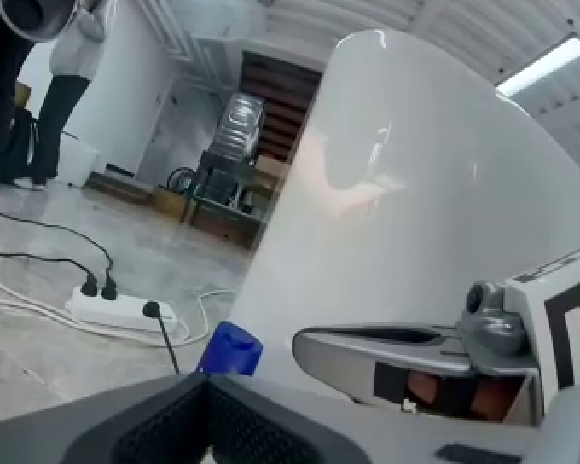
How far are the point at (164, 67) and the point at (255, 284) from each other? Answer in feet. Number only. -> 16.0
Report the point-to-point distance between the point at (203, 79) and the point at (108, 237). Answer in feet. Number only. -> 15.5
What's farther from the viewpoint: the point at (74, 139) or the point at (365, 161)? -> point at (74, 139)
how far is it the point at (74, 139) to the point at (166, 128)
Answer in feet. Number only. -> 9.4
